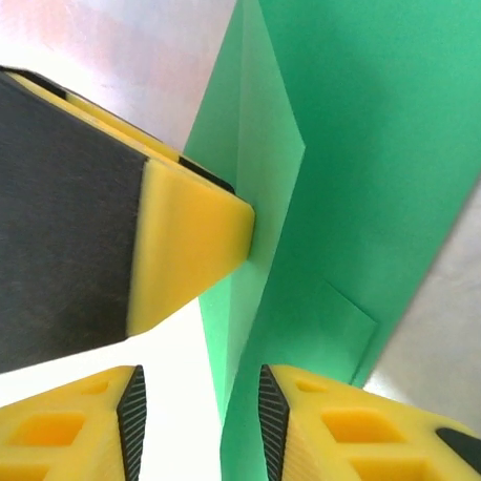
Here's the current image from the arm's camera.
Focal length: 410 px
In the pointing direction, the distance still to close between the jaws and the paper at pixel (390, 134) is 32 mm.
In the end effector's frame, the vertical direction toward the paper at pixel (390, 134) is up.
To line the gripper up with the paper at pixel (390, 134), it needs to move 46 mm right.
